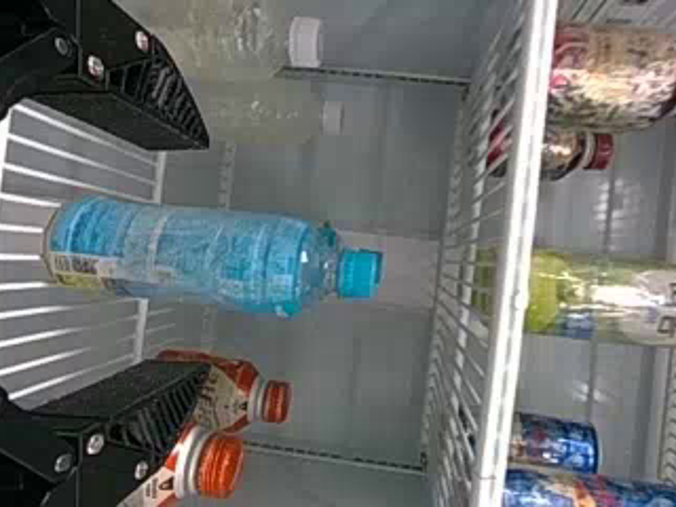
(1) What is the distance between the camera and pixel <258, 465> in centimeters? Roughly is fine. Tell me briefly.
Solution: Maybe 53cm.
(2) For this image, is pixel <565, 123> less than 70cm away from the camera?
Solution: Yes.
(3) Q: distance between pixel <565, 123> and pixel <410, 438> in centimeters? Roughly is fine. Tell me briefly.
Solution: My estimate is 42cm.
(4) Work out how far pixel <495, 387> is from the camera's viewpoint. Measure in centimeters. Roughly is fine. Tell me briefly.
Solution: I'd estimate 22cm.
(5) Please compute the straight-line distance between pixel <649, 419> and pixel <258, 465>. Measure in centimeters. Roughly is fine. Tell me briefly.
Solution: I'd say 47cm.
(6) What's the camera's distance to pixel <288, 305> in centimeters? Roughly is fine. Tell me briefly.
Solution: That's 29cm.
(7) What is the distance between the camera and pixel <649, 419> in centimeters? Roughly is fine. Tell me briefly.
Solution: 53cm from the camera.
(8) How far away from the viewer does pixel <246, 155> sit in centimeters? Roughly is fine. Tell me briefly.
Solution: It's about 59cm away.
